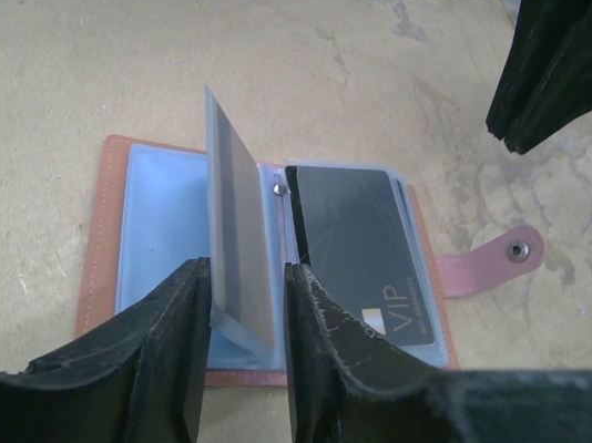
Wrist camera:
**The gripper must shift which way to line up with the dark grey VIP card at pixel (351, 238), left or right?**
The dark grey VIP card at pixel (351, 238)? right.

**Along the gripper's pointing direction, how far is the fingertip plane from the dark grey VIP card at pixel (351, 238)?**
4.6cm more.

